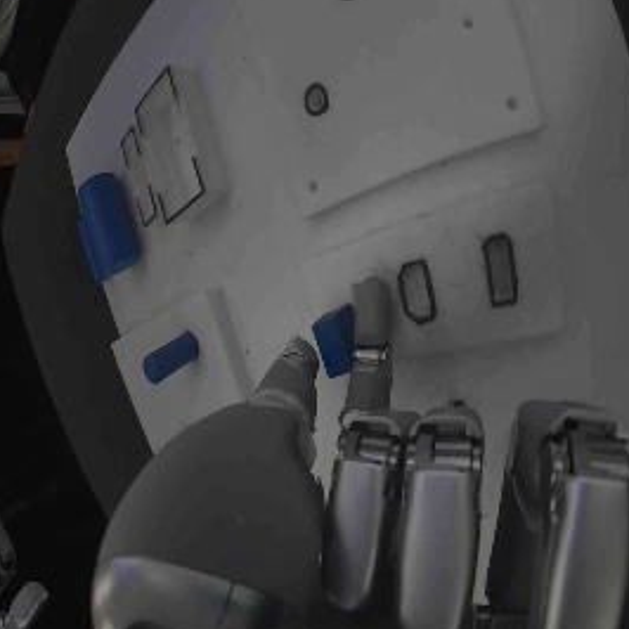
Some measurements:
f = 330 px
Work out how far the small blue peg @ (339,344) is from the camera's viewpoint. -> Its depth is about 13.6 cm.
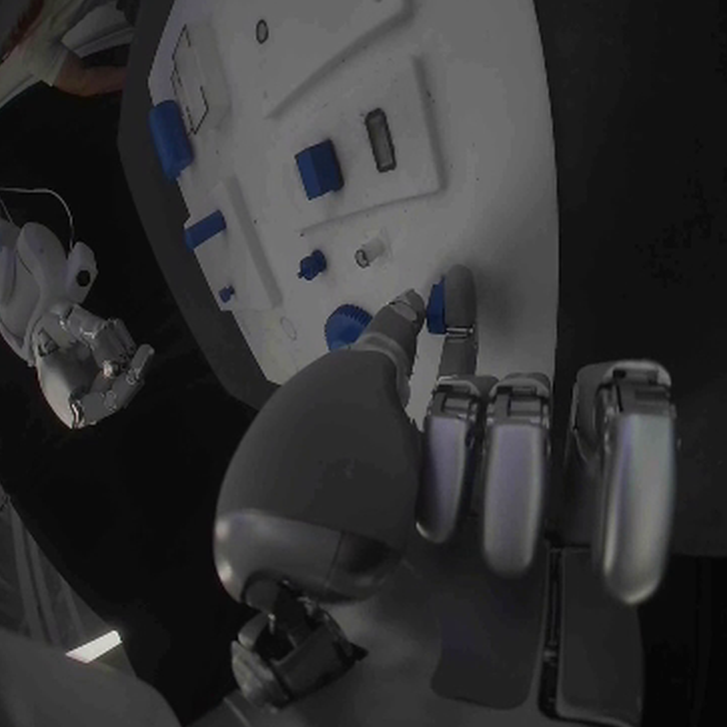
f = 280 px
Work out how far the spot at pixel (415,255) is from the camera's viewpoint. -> Its depth is about 14.5 cm.
